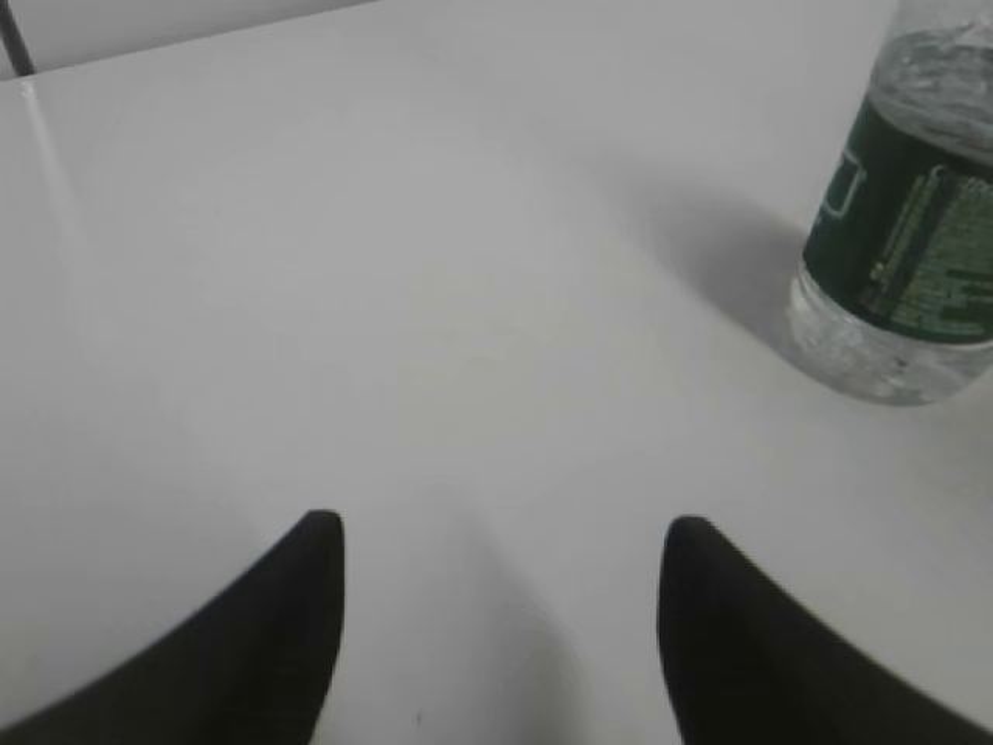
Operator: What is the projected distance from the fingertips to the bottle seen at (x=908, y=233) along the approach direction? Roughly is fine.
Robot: About 8cm, forward only.
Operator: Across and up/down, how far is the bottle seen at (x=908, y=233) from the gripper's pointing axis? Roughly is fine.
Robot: Move the gripper 10cm to the right and 3cm up.
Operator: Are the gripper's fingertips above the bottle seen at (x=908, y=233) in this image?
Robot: No.
